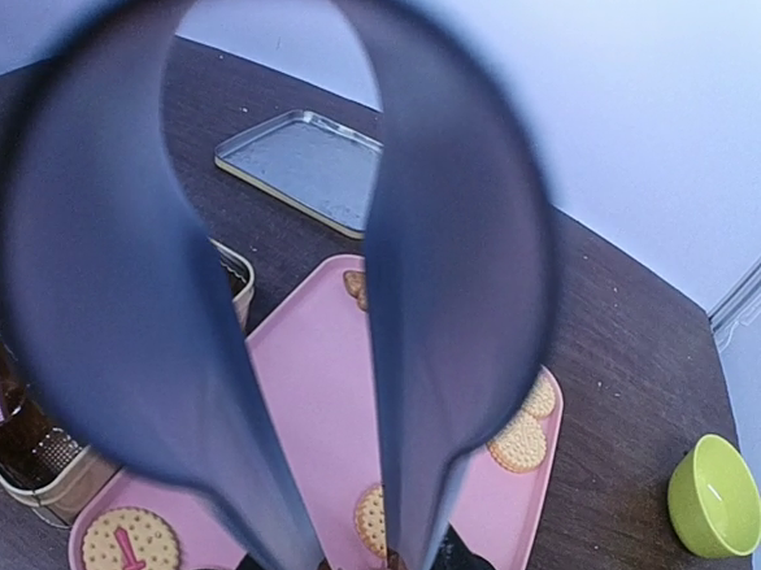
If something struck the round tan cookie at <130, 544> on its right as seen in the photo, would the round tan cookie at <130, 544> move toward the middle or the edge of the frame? the edge
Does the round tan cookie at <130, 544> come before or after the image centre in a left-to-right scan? before
